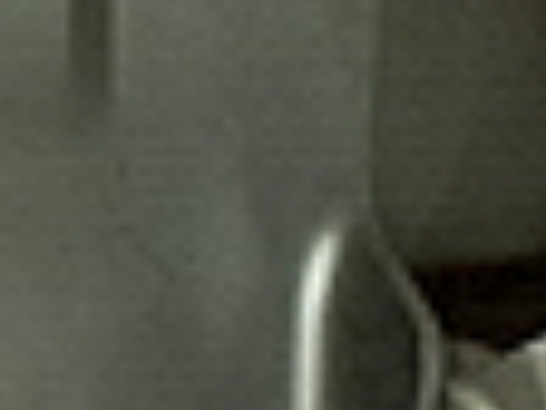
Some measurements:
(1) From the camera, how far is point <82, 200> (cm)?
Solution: 30.7 centimeters.
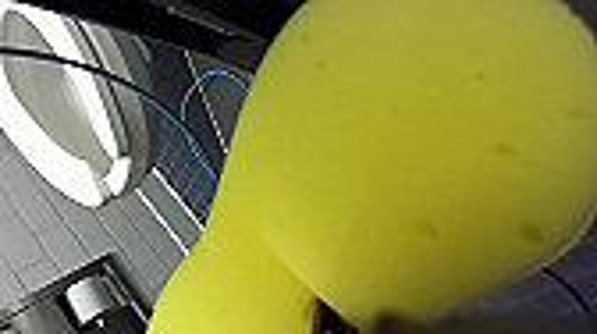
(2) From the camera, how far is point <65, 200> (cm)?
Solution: 97.9 centimeters.
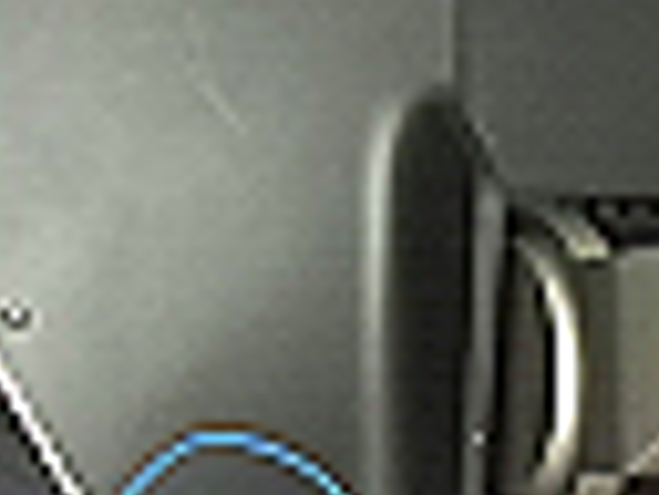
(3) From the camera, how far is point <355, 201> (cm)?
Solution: 39.3 centimeters.
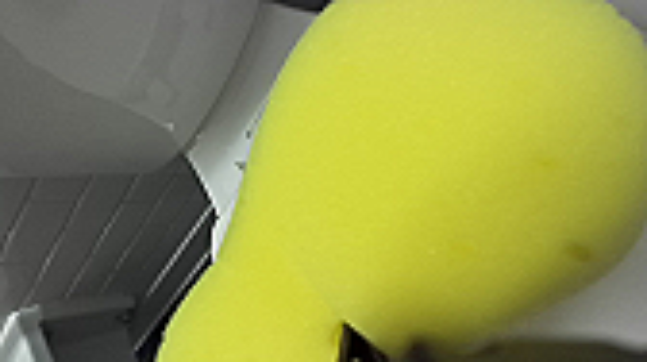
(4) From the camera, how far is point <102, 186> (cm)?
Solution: 61.4 centimeters.
